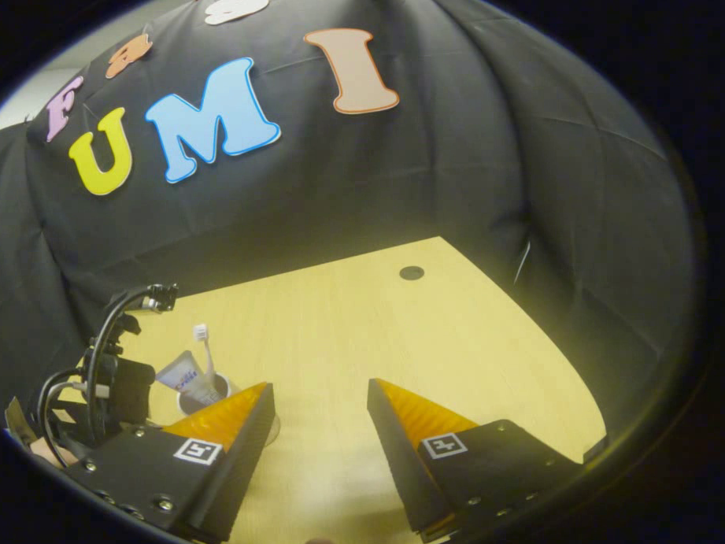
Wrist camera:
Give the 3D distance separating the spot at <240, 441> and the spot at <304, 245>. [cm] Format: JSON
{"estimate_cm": 59.0}
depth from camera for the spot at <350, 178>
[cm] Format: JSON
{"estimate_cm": 55.3}
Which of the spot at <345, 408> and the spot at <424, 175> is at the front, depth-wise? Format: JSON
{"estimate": "spot at <345, 408>"}
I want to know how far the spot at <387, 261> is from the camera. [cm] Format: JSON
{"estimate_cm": 61.5}
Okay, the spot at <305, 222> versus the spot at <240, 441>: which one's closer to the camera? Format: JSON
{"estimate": "spot at <240, 441>"}
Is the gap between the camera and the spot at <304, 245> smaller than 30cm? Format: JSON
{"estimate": false}
